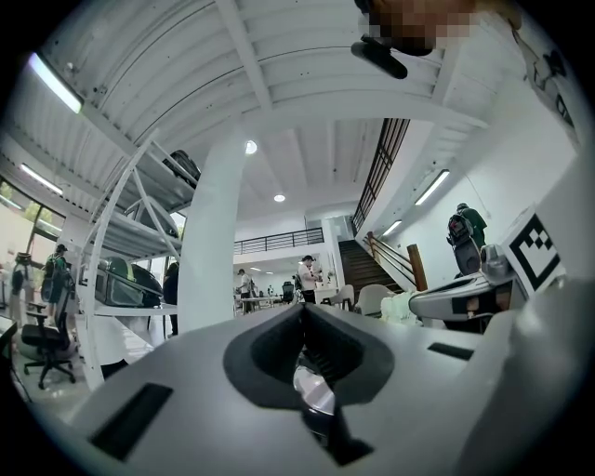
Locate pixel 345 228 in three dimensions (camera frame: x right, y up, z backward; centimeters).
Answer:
(214.8, 43.5, -667.5)

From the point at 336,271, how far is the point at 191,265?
2.31 m

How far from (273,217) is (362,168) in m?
5.13

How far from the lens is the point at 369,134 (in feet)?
14.51

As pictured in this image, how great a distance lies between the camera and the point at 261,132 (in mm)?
1244

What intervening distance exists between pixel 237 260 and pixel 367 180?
21.968ft

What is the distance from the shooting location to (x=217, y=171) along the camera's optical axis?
85.6 cm

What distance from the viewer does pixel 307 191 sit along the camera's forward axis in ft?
23.57

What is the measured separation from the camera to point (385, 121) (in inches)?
86.20

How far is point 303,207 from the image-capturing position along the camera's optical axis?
692.1 centimetres

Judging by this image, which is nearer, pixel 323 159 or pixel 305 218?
pixel 323 159

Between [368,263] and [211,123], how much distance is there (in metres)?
4.84

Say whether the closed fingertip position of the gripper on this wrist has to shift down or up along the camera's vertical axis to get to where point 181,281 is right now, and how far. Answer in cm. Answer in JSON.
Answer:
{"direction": "down", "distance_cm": 18.5}

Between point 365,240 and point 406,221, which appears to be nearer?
point 406,221

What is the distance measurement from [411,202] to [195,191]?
456.6cm

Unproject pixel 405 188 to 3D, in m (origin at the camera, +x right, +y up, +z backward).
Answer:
(2.245, 1.054, -2.530)

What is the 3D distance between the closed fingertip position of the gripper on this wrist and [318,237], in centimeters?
664.3

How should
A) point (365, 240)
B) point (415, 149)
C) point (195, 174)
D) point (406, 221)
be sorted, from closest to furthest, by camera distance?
point (195, 174) → point (415, 149) → point (406, 221) → point (365, 240)

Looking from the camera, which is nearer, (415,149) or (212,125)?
(212,125)

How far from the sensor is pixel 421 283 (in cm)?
201.5

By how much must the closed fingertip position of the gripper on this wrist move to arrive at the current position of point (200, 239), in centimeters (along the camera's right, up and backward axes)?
(-56.2, 4.1, -56.5)

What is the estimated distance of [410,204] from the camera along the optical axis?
3.42m

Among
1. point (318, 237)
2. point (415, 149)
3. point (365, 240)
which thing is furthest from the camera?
point (318, 237)

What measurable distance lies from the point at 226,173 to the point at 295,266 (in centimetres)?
652.6

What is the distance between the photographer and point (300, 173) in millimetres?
6022

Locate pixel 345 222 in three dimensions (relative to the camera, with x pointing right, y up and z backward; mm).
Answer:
(2178, 717, -6757)

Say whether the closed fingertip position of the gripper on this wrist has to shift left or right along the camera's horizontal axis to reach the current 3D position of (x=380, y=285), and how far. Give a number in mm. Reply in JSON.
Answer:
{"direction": "right", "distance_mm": 779}
